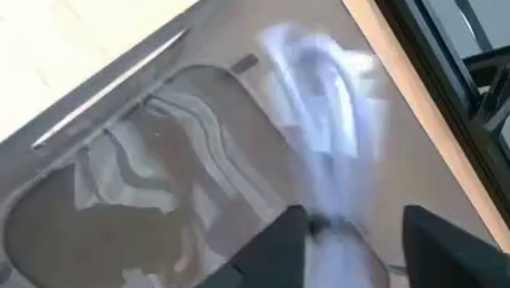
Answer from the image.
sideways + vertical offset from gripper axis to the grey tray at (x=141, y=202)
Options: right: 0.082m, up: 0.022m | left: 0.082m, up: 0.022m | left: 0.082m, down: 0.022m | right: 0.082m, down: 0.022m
left: 0.082m, down: 0.022m
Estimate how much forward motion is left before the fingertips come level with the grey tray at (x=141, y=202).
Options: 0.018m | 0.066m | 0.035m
0.066m
